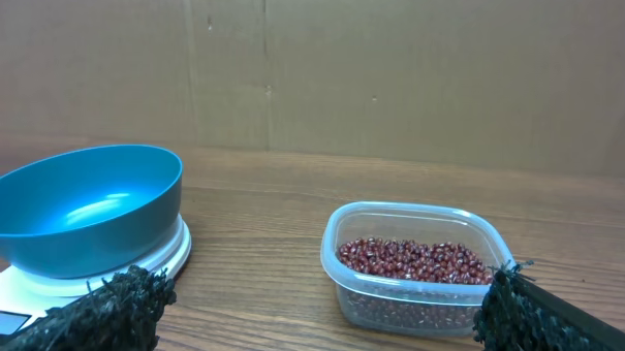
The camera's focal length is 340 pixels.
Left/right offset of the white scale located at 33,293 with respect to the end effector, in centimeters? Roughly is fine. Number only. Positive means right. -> -25
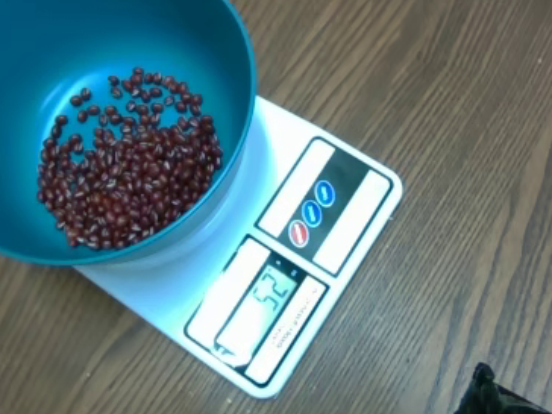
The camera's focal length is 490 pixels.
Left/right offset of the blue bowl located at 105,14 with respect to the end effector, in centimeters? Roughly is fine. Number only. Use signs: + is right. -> -7
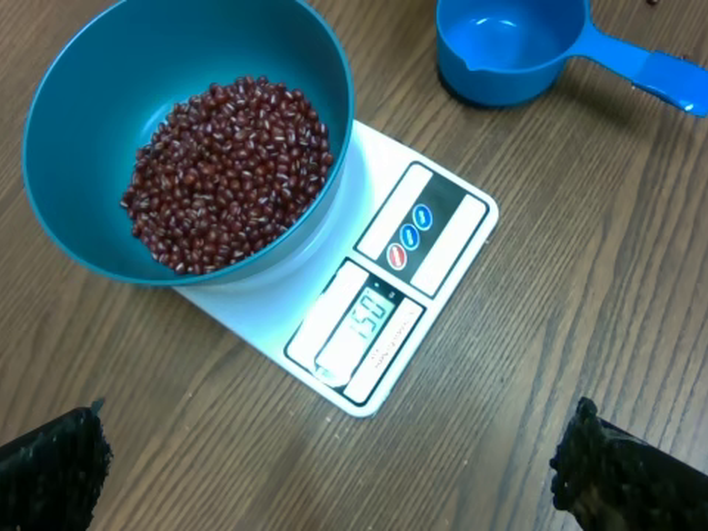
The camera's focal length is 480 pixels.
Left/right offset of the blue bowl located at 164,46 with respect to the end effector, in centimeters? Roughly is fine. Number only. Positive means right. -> -10
